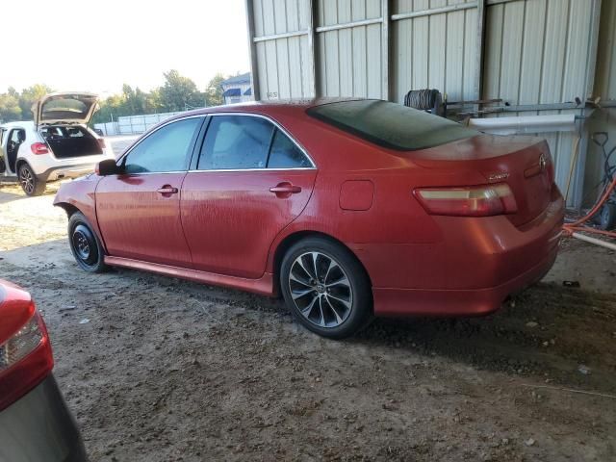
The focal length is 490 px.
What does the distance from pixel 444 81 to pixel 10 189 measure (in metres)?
11.1

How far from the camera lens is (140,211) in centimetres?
415

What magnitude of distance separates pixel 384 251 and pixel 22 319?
1854 millimetres

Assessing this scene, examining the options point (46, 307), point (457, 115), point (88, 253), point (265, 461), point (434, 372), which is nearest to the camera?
point (265, 461)

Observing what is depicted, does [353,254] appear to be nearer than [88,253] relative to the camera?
Yes

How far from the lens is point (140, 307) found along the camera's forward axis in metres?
4.11

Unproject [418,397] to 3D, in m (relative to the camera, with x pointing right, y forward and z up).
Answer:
(0.59, 2.61, -0.89)

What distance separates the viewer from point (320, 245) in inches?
121

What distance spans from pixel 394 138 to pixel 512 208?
0.83 meters

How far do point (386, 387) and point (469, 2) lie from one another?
6.09 metres

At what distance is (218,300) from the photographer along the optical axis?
4121mm

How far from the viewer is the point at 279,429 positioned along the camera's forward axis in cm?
243

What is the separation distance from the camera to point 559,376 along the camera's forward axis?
271 cm

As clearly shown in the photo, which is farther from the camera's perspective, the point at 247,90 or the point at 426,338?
the point at 247,90

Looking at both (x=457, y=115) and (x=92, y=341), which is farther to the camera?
(x=457, y=115)

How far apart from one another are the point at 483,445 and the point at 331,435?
699mm

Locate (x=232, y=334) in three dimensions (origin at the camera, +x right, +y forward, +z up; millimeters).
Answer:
(-539, 3488, -739)

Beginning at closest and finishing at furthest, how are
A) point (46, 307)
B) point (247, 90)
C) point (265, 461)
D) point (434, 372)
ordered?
point (265, 461) → point (434, 372) → point (46, 307) → point (247, 90)

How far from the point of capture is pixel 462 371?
283 centimetres

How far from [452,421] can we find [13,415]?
1890mm

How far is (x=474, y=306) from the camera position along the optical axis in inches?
105

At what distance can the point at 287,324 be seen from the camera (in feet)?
11.8

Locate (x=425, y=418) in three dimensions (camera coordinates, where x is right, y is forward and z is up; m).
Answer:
(0.59, 2.44, -0.93)
